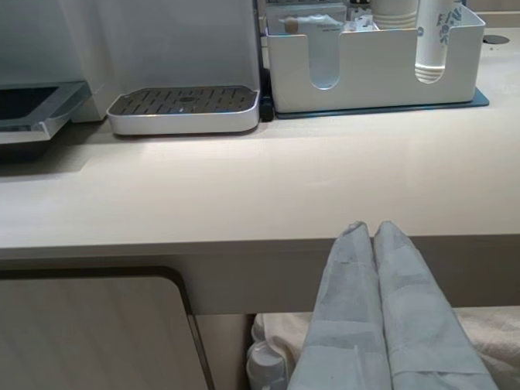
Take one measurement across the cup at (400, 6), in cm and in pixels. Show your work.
Physical size: about 6.3 cm
Endpoints: (371, 6), (417, 6)
Size in pixels = 417 - 371 = 46 px
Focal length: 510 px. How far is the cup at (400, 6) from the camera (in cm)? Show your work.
Distance = focal length * physical size / size in pixels = 510 * 6.3 / 46 = 69.8 cm
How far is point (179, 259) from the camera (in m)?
0.492
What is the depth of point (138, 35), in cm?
65.9
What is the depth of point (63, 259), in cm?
48.8
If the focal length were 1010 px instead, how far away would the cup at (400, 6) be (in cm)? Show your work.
Distance = focal length * physical size / size in pixels = 1010 * 6.3 / 46 = 138.3 cm
